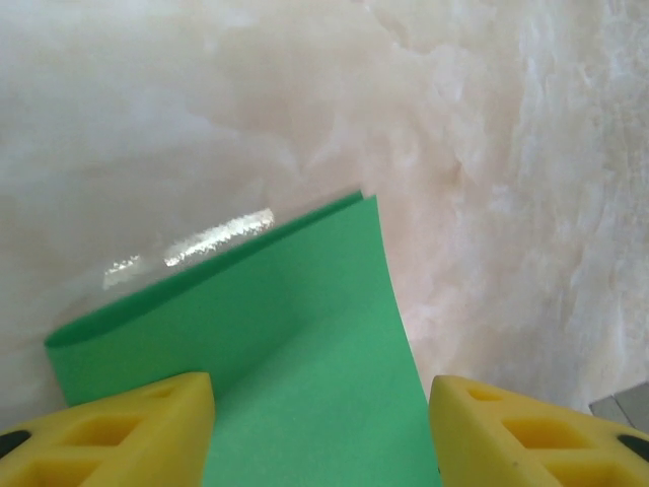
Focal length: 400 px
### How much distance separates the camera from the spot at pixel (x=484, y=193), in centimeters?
16.6 cm

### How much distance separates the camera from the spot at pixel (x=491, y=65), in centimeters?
17.1 cm

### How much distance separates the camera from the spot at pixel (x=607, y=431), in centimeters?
6.4 cm

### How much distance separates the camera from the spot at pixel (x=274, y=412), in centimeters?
10.7 cm

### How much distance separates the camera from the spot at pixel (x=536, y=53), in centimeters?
19.6 cm

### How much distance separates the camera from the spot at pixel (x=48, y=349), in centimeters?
7.7 cm

